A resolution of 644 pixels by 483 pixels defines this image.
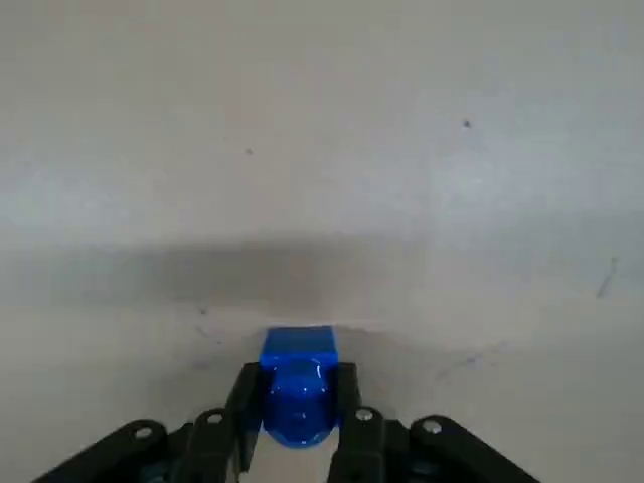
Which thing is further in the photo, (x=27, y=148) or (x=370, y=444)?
(x=27, y=148)

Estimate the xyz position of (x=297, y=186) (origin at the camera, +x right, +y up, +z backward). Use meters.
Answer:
(-0.012, 0.027, -0.187)

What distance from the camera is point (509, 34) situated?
0.588 feet

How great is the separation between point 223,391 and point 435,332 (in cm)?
10.8

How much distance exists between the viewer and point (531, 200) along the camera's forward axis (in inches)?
7.16

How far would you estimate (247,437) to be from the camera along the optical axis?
0.381ft

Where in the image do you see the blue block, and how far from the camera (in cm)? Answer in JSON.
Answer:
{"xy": [299, 352], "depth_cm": 15.3}

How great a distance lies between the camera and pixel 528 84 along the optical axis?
180mm

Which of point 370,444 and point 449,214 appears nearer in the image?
point 370,444

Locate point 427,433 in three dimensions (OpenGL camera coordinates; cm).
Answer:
(2.6, -4.8, -9.9)

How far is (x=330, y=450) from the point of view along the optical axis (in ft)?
0.63

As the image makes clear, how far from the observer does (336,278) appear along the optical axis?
0.616 feet

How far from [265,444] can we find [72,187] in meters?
0.16

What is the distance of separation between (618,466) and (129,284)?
0.828ft

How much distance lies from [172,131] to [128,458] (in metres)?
0.15

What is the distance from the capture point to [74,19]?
18.9 cm

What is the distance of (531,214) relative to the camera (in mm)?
182
